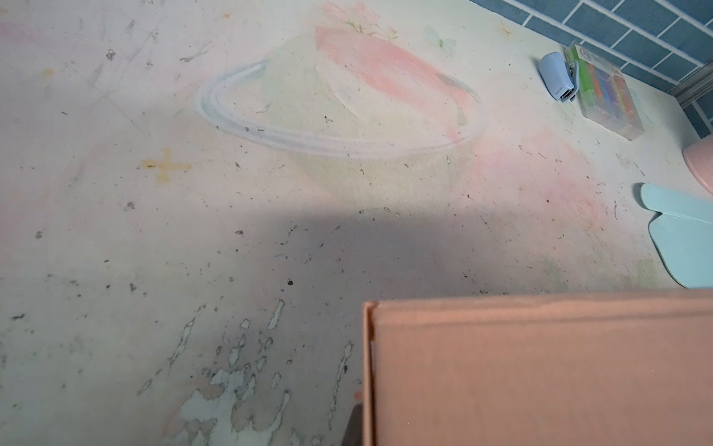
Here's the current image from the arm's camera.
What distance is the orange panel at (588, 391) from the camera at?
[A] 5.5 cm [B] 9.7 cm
A
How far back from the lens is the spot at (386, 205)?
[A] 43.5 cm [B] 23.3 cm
B
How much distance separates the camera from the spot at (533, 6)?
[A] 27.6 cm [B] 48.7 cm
B
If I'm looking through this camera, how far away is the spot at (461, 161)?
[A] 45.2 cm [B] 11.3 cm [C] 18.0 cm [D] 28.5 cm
D
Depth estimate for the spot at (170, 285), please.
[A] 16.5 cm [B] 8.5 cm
A
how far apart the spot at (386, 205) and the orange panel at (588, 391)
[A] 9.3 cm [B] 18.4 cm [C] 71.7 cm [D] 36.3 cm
B
